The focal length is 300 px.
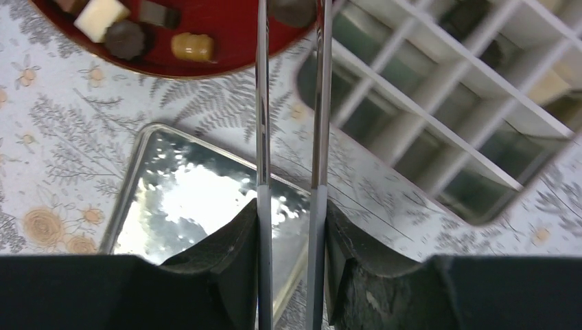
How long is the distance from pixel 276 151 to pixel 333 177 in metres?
0.056

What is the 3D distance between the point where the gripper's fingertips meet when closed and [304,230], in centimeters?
13.4

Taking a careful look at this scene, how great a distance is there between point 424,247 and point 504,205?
86mm

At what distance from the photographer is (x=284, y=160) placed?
0.266 meters

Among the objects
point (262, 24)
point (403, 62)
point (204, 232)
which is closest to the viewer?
point (262, 24)

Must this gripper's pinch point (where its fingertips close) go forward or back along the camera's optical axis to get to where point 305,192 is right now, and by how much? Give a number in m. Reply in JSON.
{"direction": "forward", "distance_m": 0.120}

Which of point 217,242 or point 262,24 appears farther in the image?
point 262,24

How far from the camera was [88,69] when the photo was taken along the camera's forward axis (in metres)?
0.255

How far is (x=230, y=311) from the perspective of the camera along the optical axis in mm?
77

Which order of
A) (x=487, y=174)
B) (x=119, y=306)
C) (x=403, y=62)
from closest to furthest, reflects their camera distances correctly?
(x=119, y=306)
(x=487, y=174)
(x=403, y=62)

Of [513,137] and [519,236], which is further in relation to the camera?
[519,236]

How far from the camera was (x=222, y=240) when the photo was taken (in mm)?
91

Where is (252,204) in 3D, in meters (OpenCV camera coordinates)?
(-0.018, 0.016, 0.130)

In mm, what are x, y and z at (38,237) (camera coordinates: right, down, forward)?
(-256, 69, 294)

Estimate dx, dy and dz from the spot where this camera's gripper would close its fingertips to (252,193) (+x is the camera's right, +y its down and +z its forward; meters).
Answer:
(-0.037, 0.005, 0.122)

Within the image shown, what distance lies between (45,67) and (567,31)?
395 millimetres

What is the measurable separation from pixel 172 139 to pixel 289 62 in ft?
0.401

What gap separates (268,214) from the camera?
11.7cm

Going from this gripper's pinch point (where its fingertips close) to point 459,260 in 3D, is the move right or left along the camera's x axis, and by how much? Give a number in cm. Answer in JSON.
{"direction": "right", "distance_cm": 2.0}

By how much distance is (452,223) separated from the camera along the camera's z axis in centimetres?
27.2

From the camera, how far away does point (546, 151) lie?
208 mm

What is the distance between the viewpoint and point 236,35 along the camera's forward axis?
0.240 meters

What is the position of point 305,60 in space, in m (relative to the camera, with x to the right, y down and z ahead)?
(0.010, -0.089, 0.245)

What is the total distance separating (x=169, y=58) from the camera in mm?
240

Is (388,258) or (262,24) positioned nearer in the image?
(388,258)

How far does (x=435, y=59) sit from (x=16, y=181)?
15.48 inches

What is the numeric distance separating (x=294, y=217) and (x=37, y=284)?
0.246 m
